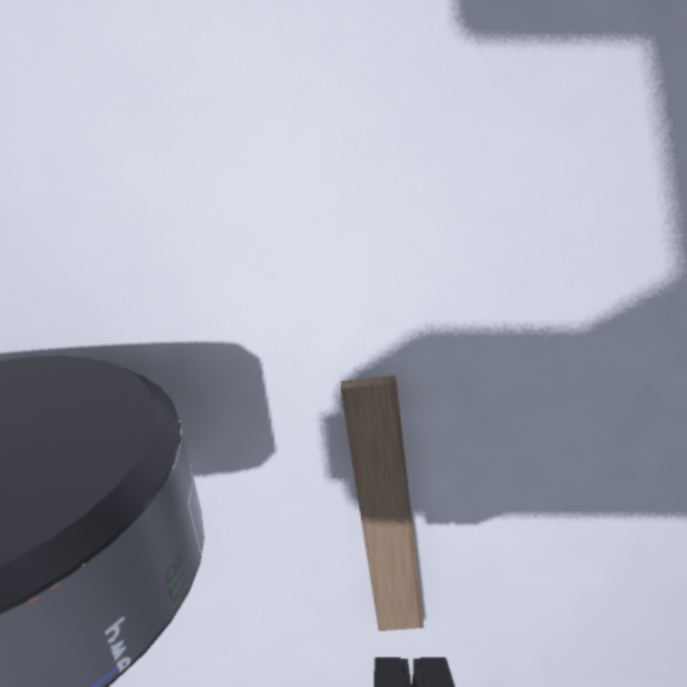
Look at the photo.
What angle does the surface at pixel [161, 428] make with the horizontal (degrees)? 84°
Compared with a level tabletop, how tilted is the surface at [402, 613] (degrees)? 0°
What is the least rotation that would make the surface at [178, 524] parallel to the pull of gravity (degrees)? 7°
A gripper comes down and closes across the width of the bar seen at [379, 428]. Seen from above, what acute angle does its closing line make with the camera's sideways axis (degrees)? 9°
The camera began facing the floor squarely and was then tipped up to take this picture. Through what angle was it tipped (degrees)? 28°
